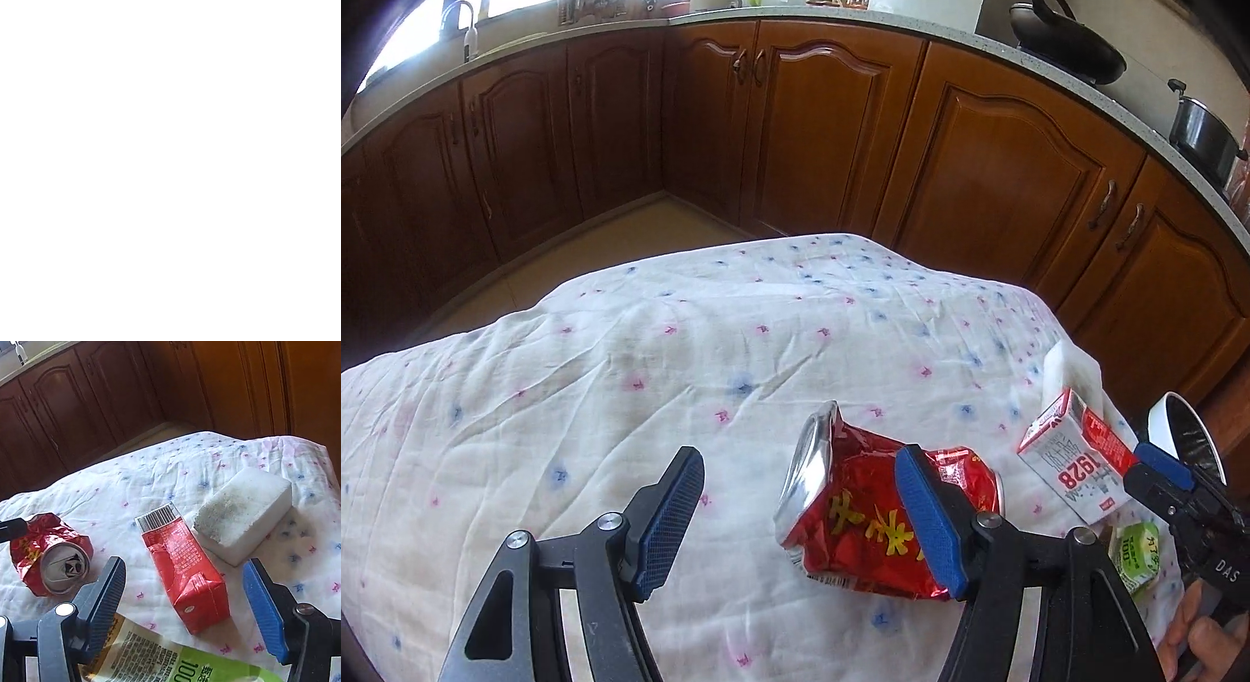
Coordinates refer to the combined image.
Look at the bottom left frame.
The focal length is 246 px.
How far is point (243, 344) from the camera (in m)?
0.643
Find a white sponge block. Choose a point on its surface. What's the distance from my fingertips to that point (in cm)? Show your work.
Where the fingertips would meet: at (184, 565), depth: about 12.9 cm
White sponge block: at (241, 520), depth: about 17.7 cm
Forward = object depth - fingertip depth = 17.7 - 12.9 = 4.8 cm
Right of the fingertips: about 4.2 cm
Down from the fingertips: about -2.0 cm
Distance = sqrt(forward^2 + right^2 + down^2) = sqrt(4.8^2 + 4.2^2 + (-2.0)^2) = 6.7 cm
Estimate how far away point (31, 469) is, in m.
1.254
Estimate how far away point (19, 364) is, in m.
1.275
